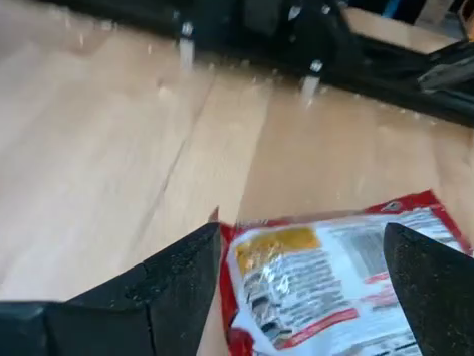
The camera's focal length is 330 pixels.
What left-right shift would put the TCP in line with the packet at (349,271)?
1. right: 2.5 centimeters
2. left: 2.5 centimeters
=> 1.
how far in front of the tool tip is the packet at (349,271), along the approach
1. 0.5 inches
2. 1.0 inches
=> 2.
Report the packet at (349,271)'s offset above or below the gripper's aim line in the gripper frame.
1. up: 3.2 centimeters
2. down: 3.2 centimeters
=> 2.
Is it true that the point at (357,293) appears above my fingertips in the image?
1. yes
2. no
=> 2.
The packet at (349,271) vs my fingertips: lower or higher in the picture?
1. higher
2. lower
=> 2.
